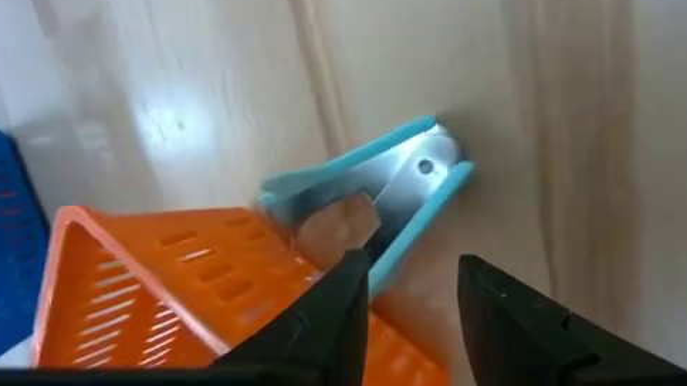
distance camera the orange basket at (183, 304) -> The orange basket at (183, 304) has a depth from the camera of 0.098 meters.
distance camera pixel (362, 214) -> Pixel (362, 214) has a depth from the camera of 0.134 meters.
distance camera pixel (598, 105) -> Pixel (598, 105) has a depth from the camera of 0.100 meters.
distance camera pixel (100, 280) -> Pixel (100, 280) has a depth from the camera of 0.126 meters.
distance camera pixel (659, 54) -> Pixel (659, 54) has a depth from the camera of 0.092 meters.
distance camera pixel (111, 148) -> Pixel (111, 148) has a depth from the camera of 0.184 meters.
